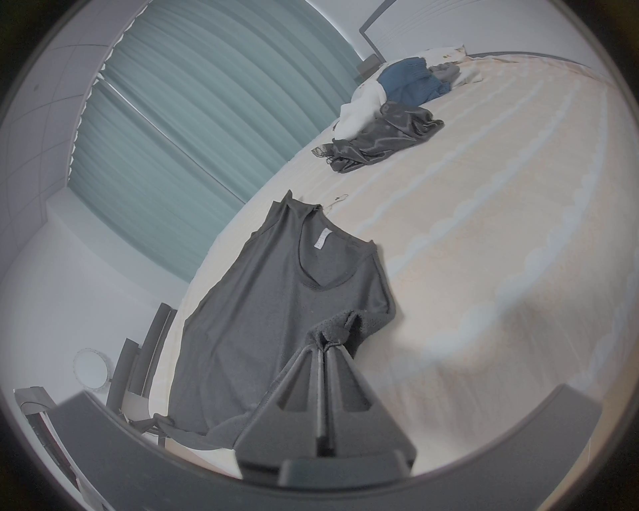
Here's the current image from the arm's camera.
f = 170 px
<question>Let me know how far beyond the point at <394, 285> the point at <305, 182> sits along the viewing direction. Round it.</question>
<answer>0.35 meters</answer>
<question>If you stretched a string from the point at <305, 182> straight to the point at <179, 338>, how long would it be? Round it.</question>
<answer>0.75 meters</answer>
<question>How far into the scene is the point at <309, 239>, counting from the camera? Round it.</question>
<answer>0.26 meters</answer>
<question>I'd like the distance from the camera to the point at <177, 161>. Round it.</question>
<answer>1.22 meters</answer>
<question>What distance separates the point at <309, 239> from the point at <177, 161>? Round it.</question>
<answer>1.84 meters</answer>
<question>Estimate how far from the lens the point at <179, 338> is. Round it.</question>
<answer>0.52 meters</answer>
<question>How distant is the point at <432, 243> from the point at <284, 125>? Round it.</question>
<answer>1.59 meters</answer>
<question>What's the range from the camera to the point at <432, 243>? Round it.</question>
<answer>0.13 meters</answer>
